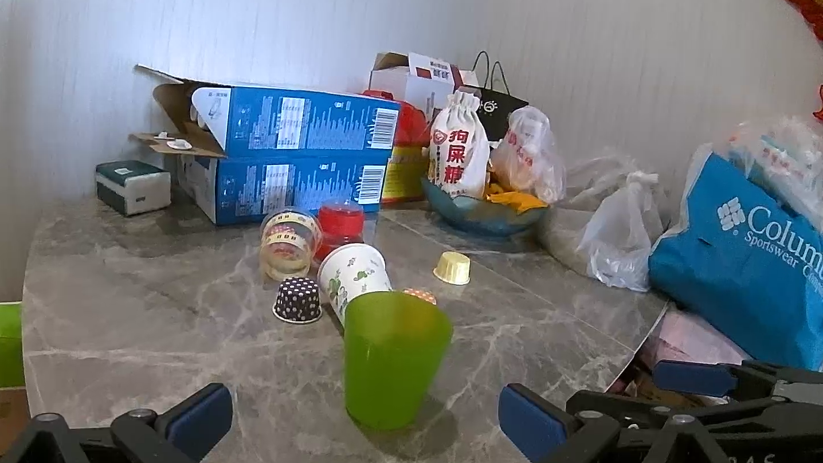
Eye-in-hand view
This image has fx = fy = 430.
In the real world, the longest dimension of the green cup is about 4 in.
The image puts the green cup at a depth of 11 in.
